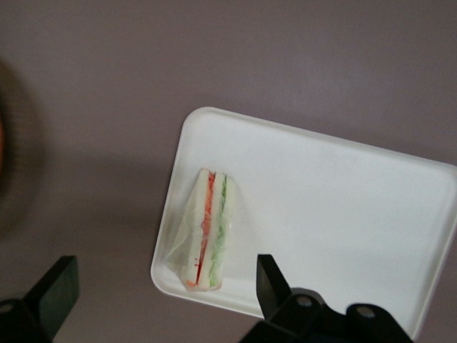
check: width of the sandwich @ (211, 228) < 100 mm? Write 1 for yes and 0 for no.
1
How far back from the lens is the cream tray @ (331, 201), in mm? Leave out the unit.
415
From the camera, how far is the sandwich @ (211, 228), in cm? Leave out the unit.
41.4
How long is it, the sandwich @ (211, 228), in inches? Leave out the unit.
6.6
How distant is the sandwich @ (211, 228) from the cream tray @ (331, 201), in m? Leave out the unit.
0.166
